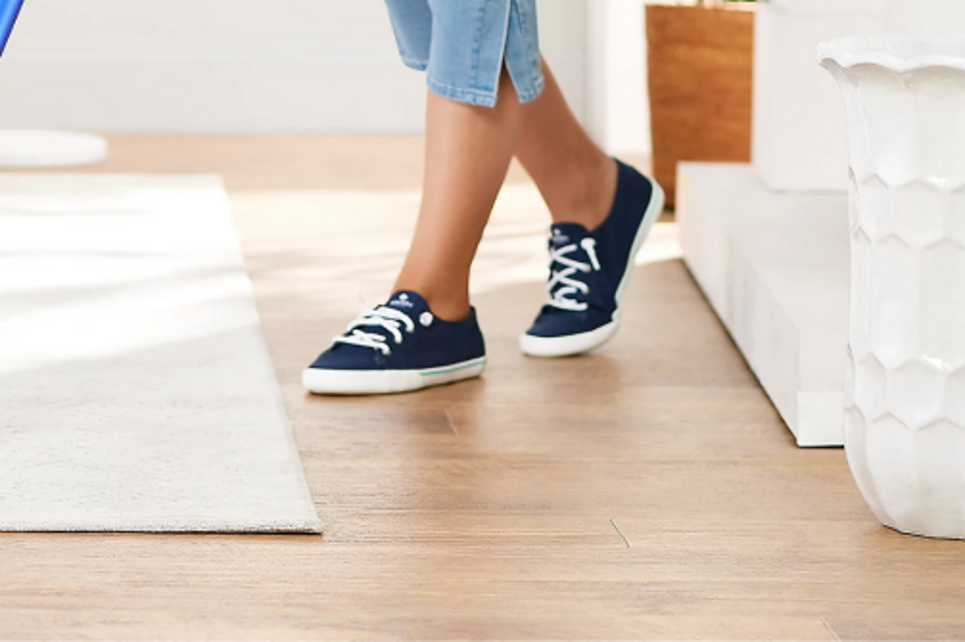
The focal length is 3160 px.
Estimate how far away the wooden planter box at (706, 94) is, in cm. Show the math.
Endpoints: (671, 3), (671, 210)
Physical span ≈ 30.7 cm
Apparent span = 210 − 3 = 207 px
Depth = focal length × physical span / apparent span = 3160 × 30.7 / 207 = 468.7 cm
